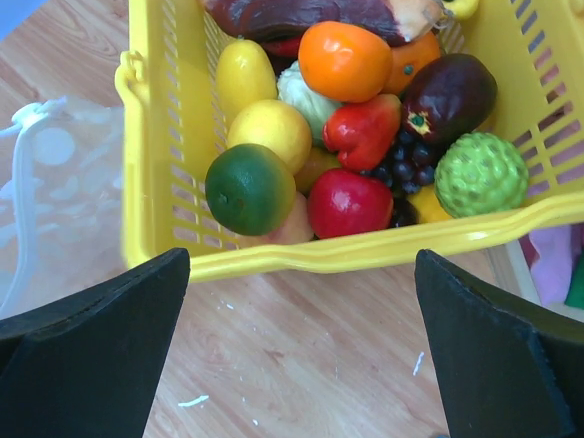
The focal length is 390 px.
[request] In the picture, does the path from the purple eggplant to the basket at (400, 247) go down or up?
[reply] Down.
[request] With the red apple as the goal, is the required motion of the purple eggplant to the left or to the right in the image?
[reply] Left.
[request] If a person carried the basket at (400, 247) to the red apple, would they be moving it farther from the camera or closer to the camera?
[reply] Farther.
